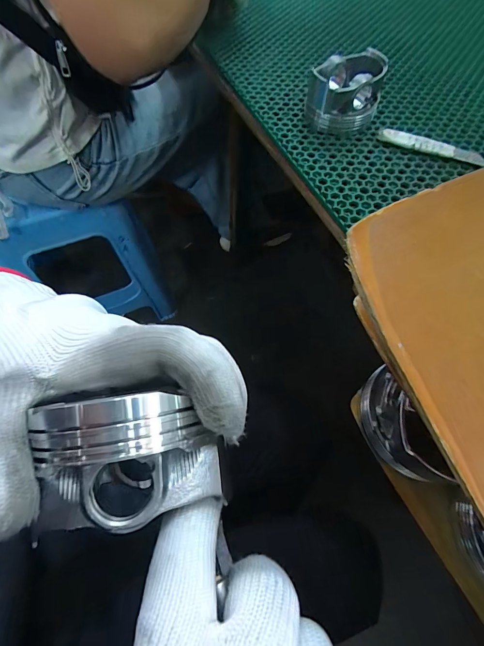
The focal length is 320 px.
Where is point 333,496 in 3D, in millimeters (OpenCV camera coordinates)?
(222, 422, 770)

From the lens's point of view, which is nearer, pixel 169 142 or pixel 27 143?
pixel 27 143

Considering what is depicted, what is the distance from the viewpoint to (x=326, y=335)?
2.957ft

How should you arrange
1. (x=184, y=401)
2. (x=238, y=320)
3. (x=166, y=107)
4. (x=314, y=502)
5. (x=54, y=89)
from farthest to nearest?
1. (x=238, y=320)
2. (x=314, y=502)
3. (x=166, y=107)
4. (x=54, y=89)
5. (x=184, y=401)

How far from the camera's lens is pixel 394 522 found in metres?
0.68

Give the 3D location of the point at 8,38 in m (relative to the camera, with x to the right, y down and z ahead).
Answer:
(-0.275, -0.335, 0.372)

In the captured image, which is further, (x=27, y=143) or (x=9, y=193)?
(x=9, y=193)

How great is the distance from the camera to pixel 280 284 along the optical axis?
104.5 centimetres

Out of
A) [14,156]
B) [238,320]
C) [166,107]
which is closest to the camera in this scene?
[14,156]

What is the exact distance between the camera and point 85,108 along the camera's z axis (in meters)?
0.48

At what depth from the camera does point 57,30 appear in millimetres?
347

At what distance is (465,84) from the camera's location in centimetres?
39.8

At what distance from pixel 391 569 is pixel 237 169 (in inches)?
37.62

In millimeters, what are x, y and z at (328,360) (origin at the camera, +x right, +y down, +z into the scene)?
(239, 104, 874)

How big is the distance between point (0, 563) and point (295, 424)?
768mm

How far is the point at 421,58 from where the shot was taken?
0.43m

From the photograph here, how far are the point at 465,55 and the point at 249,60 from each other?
0.965 feet

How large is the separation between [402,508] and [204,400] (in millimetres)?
779

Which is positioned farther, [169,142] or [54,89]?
[169,142]

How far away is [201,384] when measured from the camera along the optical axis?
0.392ft

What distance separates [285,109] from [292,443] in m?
0.76

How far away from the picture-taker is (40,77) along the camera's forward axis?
403 mm

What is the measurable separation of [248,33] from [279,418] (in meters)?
0.81
